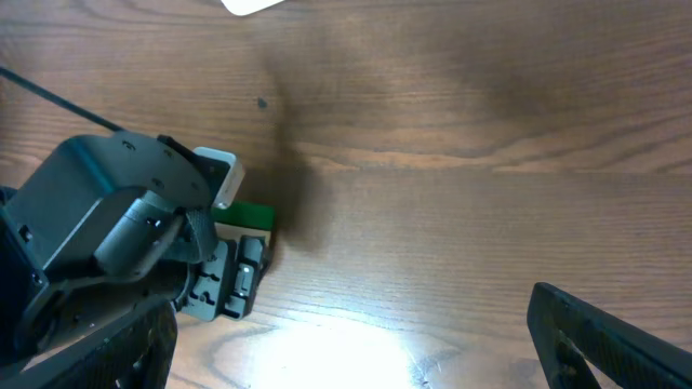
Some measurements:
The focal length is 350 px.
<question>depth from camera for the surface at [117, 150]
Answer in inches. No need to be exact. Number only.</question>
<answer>7</answer>
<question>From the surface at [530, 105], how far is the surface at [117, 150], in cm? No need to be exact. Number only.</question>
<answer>37</answer>
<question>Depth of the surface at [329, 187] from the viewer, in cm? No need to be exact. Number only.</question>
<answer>40</answer>
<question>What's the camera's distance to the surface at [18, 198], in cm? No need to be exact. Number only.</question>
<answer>16</answer>
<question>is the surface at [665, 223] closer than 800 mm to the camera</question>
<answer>Yes</answer>
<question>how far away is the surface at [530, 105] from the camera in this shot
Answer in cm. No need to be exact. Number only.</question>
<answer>36</answer>
